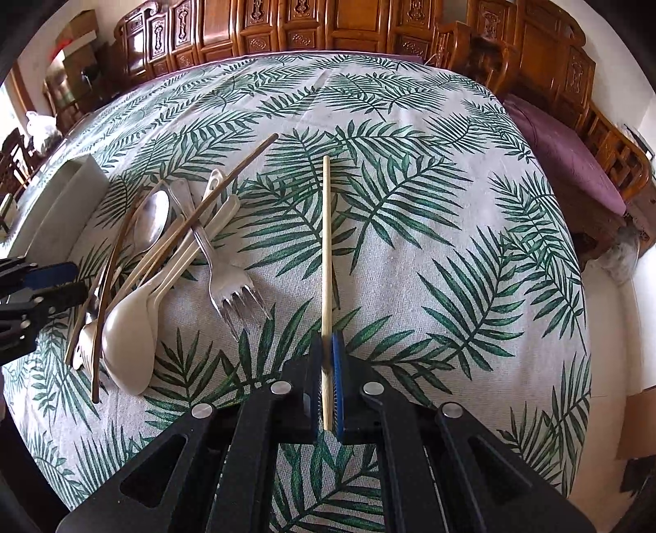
Q1. Which object lies further away from the lens, the round table near 451,205 or the metal fork near 234,287? Answer in a sentence.
A1. The round table lies farther out.

Q2. Distance between the spot at pixel 257,321 and the metal fork near 234,287 please
Tell me briefly.
A2. Roughly 0.027 m.

Q3. Report the depth value at the spot at pixel 379,76. Tell me briefly.
A3. Approximately 0.309 m.

Q4. Between the spot at pixel 140,158 and the spot at pixel 418,240, which is at greater depth? Answer in a sentence.
A4. The spot at pixel 140,158 is farther.

